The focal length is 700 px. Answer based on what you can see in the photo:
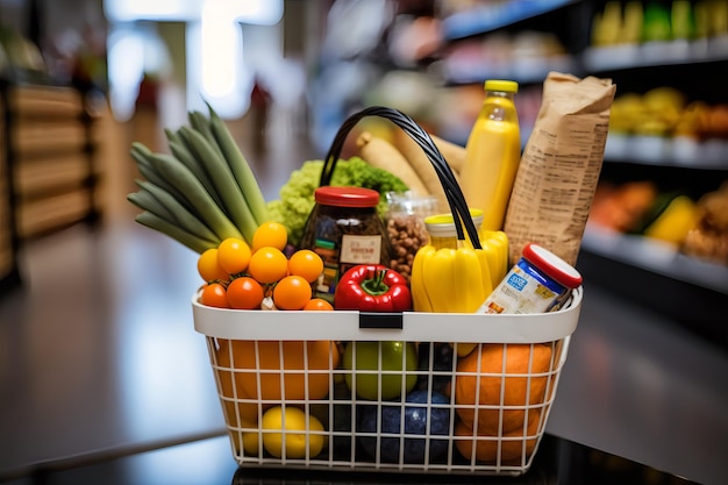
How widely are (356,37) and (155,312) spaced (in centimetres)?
569

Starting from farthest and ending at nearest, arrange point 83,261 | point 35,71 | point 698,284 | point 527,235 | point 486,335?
1. point 35,71
2. point 83,261
3. point 698,284
4. point 527,235
5. point 486,335

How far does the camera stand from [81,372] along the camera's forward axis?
84.3 inches

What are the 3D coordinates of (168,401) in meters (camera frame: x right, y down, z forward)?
(-0.54, 0.44, 1.92)

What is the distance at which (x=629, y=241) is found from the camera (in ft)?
11.1

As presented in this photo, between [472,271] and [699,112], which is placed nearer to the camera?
[472,271]

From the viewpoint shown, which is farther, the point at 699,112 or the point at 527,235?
the point at 699,112

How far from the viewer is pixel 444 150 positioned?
1.11 m

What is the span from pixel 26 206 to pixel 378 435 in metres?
4.08

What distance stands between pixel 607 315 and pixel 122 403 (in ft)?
6.43

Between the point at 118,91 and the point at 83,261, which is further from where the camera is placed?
the point at 118,91

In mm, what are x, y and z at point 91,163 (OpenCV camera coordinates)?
(-2190, -635, 5598)

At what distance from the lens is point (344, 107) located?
7.88m

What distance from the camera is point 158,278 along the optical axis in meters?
3.50

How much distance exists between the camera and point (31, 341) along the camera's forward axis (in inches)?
96.7

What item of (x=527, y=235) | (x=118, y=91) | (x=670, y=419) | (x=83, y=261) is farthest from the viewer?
(x=118, y=91)

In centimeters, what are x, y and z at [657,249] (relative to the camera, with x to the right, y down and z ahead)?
(132, 3, 314)

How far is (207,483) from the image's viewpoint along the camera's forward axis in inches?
29.6

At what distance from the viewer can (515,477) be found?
78 cm

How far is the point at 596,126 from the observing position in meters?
0.86

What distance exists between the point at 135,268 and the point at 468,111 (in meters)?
3.06

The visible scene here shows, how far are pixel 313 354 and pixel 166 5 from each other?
1787 centimetres

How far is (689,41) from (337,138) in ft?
8.87
